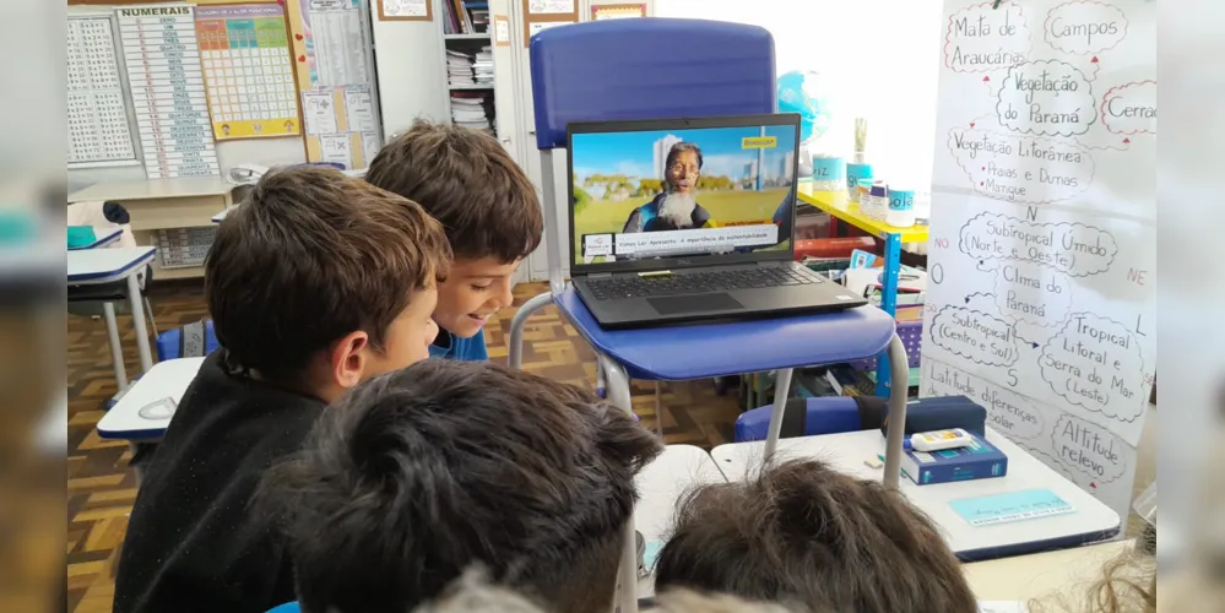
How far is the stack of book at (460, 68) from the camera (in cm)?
416.8
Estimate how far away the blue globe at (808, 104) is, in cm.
306.8
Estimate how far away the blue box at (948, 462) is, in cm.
123.4
